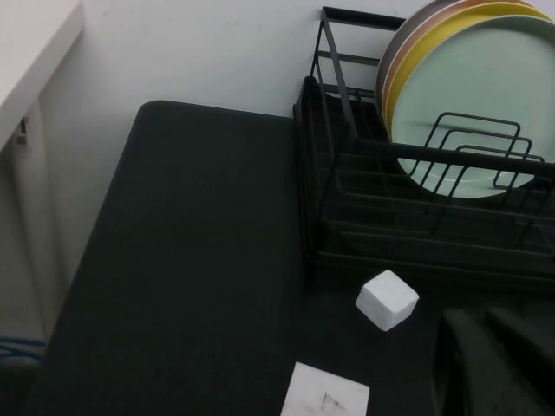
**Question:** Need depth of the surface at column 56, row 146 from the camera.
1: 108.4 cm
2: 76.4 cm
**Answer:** 2: 76.4 cm

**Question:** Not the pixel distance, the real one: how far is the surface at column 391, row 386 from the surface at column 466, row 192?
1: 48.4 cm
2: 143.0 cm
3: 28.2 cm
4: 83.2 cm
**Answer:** 3: 28.2 cm

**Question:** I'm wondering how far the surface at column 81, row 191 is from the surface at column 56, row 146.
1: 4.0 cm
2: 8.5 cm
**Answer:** 2: 8.5 cm

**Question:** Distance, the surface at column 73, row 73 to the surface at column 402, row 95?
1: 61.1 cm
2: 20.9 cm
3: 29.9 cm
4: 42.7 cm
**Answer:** 4: 42.7 cm

